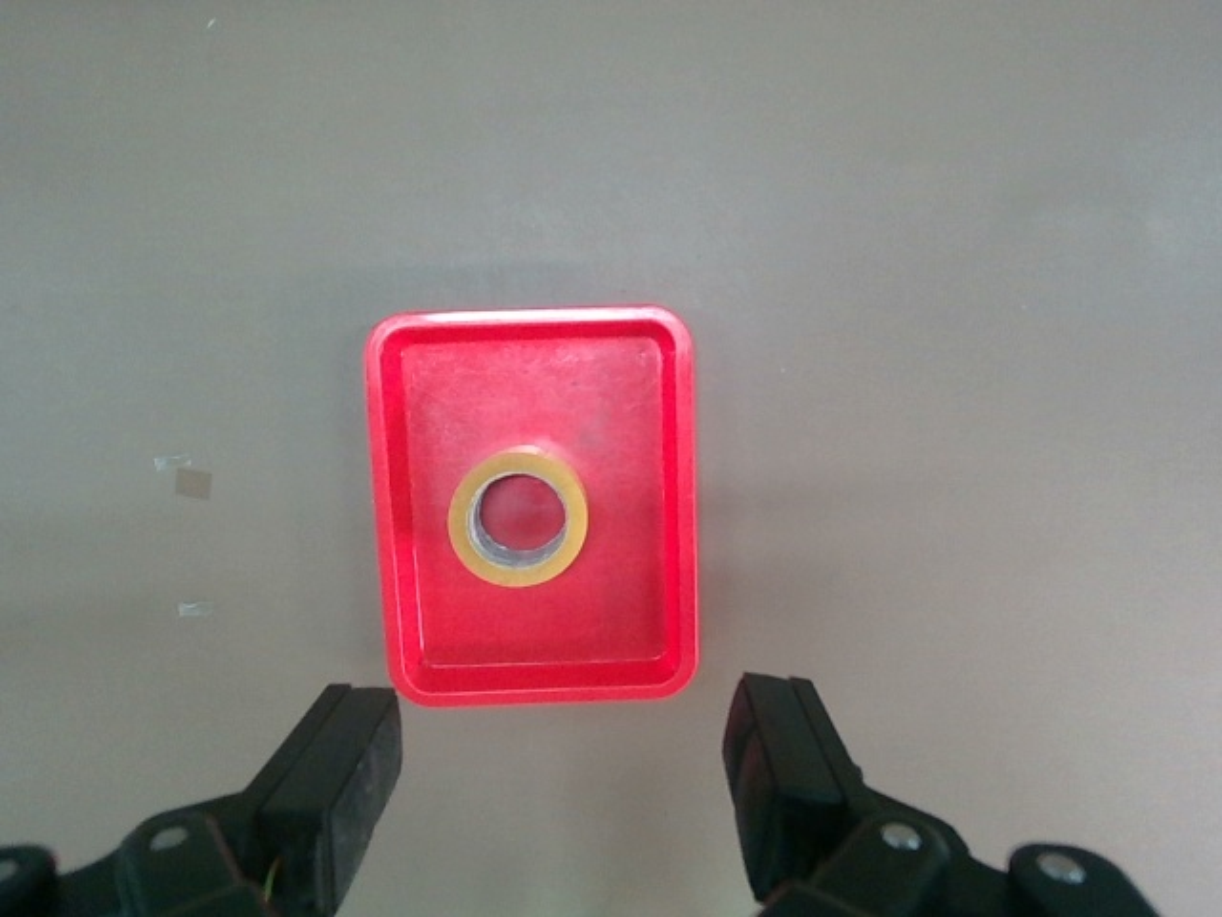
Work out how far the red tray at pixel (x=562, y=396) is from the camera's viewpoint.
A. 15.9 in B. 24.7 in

B

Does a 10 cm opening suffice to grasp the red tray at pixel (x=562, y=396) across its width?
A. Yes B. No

B

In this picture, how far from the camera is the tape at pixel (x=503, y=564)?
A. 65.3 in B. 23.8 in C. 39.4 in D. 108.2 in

B

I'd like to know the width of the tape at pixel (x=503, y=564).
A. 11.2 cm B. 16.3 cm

A

